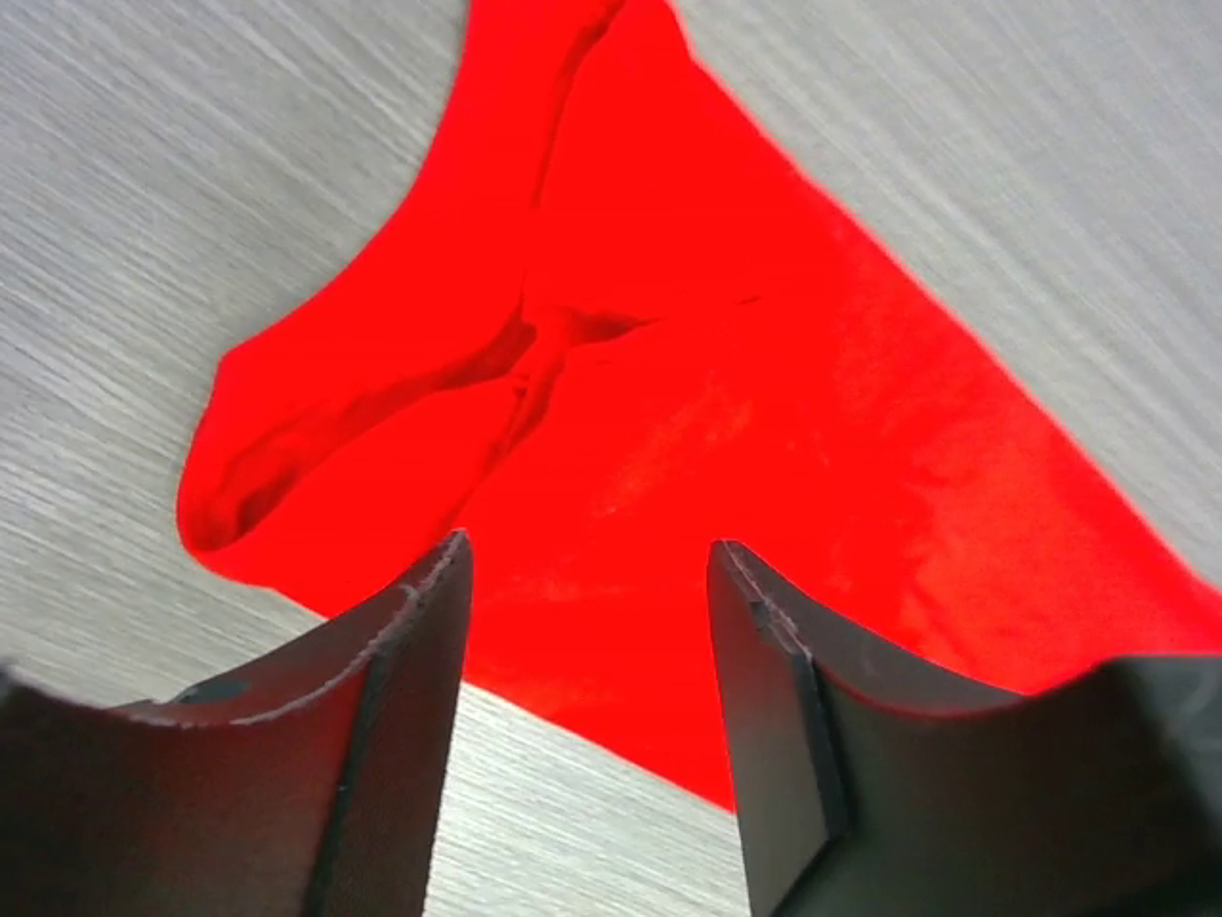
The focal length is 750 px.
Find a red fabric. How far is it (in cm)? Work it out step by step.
Pixel: (617, 348)
Edges: (469, 678), (902, 273)
Span in pixels = sqrt((902 - 469)^2 + (678 - 273)^2) = 593 px
Actual span: about 22.9 cm
Distance = focal length * actual span / span in pixels = 750 * 22.9 / 593 = 29.0 cm
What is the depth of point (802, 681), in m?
0.083
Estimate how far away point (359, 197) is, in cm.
24.2
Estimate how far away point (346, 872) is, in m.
0.074
